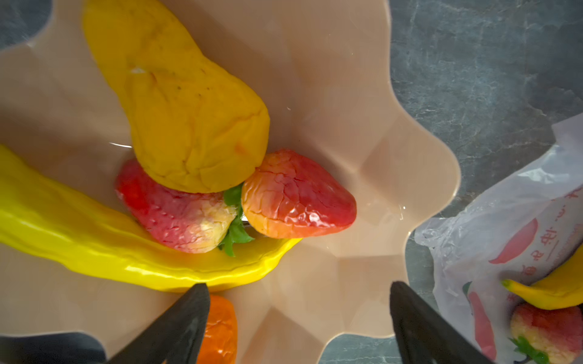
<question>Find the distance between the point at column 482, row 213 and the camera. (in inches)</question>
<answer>7.9 in from the camera.</answer>
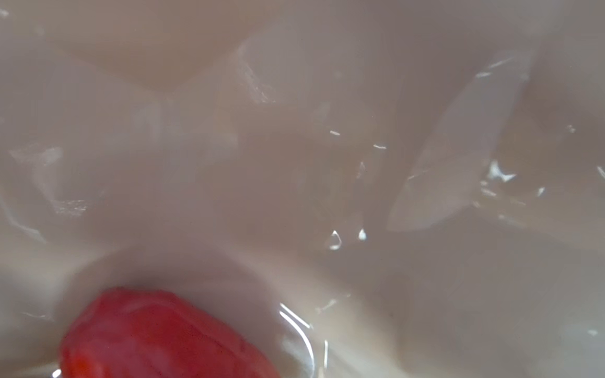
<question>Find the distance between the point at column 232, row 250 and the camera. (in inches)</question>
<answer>3.6 in from the camera.</answer>
